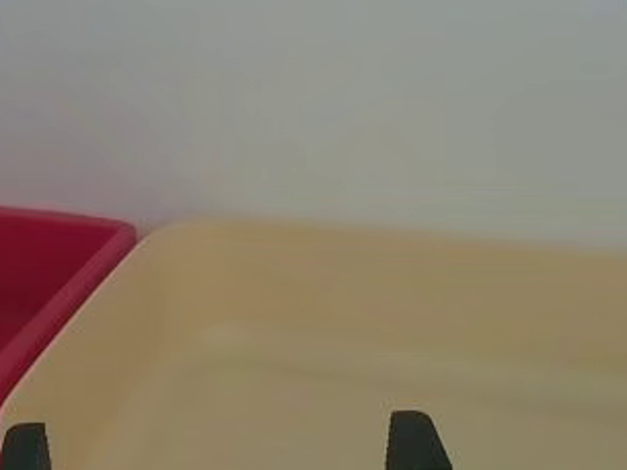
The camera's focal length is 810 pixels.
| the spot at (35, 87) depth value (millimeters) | 448 |
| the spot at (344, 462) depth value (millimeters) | 386 |
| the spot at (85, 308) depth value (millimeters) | 348 |
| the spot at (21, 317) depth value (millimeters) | 473 |
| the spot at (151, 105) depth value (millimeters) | 444 |
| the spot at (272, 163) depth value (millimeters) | 449 |
